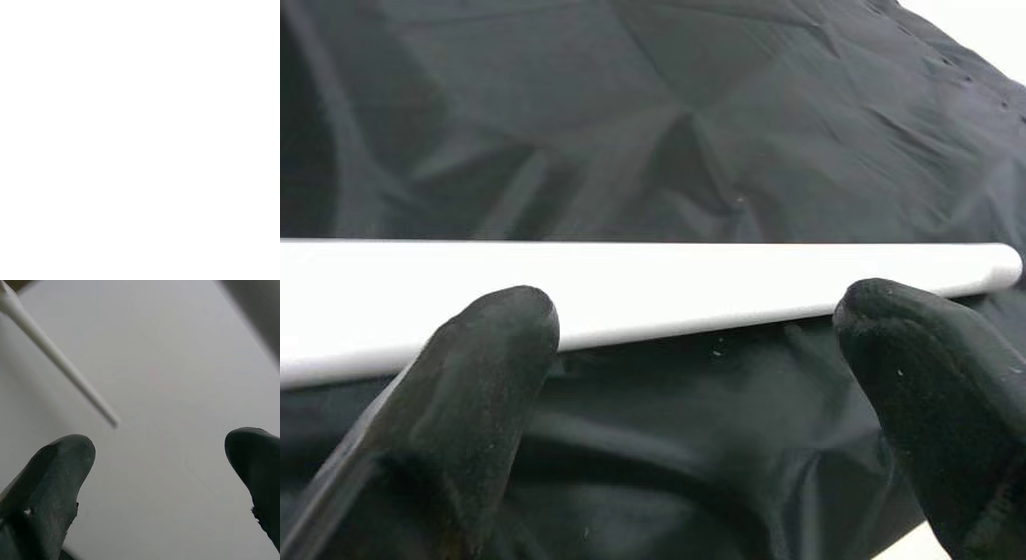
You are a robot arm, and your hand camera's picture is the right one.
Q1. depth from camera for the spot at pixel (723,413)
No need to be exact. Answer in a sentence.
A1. In camera coordinates, the spot at pixel (723,413) has a depth of 136 millimetres.

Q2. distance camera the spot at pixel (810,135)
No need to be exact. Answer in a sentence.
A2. The z-distance from the camera to the spot at pixel (810,135) is 266 millimetres.

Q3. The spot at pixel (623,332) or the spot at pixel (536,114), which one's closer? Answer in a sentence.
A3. For the spot at pixel (536,114) versus the spot at pixel (623,332), closer to the camera is the spot at pixel (623,332).

